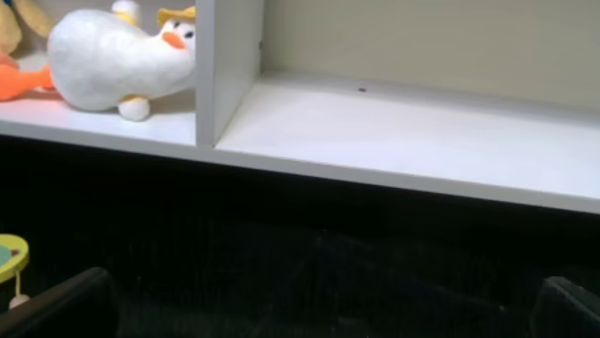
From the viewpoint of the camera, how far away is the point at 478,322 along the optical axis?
30.0 cm

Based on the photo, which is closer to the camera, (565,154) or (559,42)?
(565,154)

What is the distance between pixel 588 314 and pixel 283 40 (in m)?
0.43

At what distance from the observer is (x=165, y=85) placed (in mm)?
330

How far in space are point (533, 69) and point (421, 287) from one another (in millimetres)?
280

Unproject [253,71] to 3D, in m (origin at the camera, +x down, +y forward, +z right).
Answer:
(-0.095, 0.427, -0.044)

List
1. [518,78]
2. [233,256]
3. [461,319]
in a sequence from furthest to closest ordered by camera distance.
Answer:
[518,78], [233,256], [461,319]

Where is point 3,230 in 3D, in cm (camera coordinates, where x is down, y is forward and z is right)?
(4.5, 34.5, -22.3)

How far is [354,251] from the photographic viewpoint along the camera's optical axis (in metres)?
0.35

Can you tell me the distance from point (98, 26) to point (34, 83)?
0.07 meters

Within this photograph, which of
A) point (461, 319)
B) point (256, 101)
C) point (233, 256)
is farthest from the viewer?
point (256, 101)

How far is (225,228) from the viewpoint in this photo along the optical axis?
1.200 feet

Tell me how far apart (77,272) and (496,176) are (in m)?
0.30

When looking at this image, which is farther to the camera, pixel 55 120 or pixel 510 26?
pixel 510 26

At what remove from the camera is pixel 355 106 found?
1.336ft

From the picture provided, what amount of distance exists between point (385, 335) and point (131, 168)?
0.28 metres

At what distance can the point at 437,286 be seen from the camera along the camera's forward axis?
12.85 inches

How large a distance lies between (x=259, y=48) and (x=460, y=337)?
1.055ft

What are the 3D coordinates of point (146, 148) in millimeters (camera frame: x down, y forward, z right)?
(-15, 319, -109)

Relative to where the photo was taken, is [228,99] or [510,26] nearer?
[228,99]

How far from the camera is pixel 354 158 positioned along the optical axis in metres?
0.32

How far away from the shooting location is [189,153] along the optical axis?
1.052 feet

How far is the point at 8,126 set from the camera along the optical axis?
1.059 ft
